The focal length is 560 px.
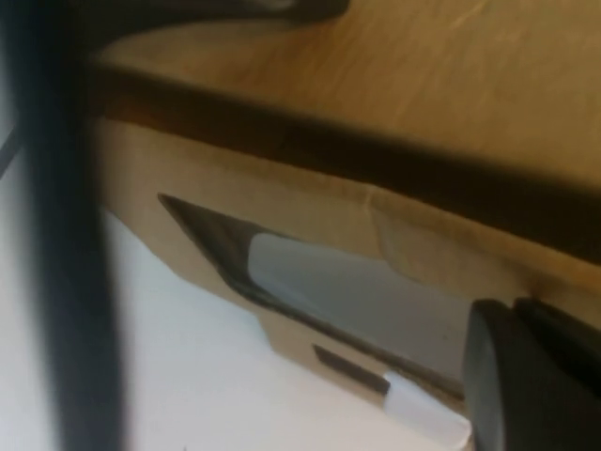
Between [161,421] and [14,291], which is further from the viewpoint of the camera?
[14,291]

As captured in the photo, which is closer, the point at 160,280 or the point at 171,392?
the point at 171,392

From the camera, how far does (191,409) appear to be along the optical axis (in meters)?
0.434

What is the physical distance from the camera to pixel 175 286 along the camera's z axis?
0.502m

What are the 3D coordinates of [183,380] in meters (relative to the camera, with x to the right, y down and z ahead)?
(-0.086, 0.113, 0.449)

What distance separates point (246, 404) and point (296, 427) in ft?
0.143

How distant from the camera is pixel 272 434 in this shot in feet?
1.327

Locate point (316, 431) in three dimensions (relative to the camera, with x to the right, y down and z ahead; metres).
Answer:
(0.017, 0.135, 0.396)

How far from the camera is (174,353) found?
46.5cm

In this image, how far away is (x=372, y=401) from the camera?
391 millimetres

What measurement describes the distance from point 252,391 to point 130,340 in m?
0.126

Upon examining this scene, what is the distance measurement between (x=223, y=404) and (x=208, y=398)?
0.043 feet

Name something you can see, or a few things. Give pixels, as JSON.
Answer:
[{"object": "window", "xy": [357, 292]}]

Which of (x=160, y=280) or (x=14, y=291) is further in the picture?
(x=14, y=291)

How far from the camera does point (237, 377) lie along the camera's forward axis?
43.7 centimetres

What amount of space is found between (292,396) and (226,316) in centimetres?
9.2

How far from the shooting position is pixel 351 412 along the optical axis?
395 mm

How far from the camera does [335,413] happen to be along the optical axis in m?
0.399
